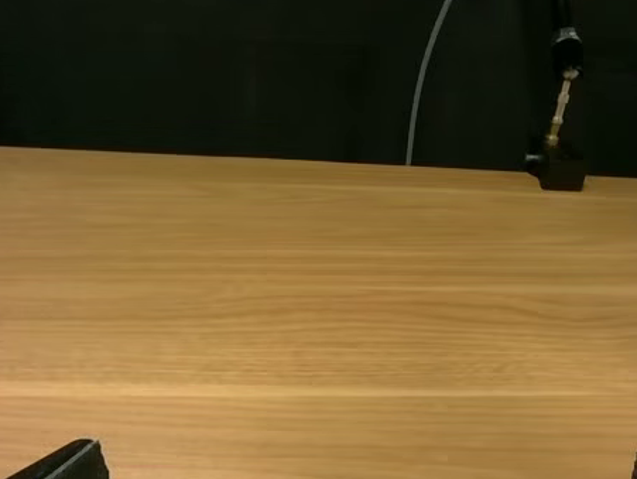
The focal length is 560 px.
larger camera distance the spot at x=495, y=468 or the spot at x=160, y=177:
the spot at x=160, y=177
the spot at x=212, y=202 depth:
51.1cm
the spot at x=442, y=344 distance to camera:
34.9cm
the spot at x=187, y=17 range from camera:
64.1cm
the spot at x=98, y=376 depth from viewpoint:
31.3cm
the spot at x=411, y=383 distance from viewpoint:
31.6cm
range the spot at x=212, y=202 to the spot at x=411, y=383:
27.2cm
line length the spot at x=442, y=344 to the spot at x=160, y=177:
33.6cm
